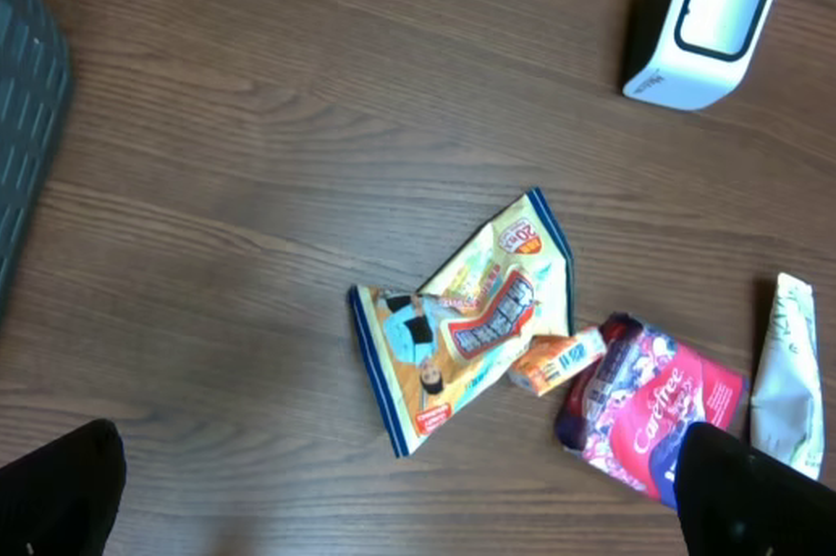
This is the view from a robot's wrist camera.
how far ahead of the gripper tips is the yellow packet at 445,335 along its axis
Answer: Roughly 28.2 centimetres
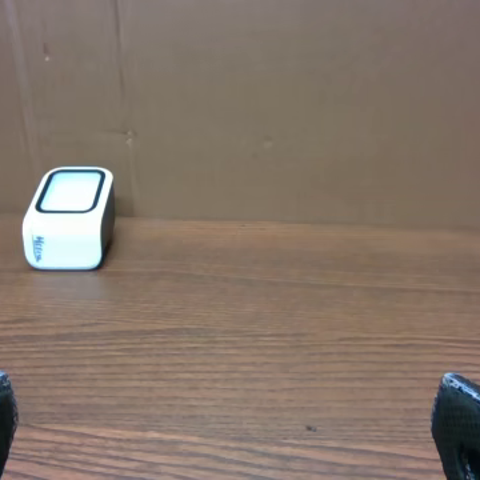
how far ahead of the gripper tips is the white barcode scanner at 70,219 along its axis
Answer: Roughly 38.2 centimetres
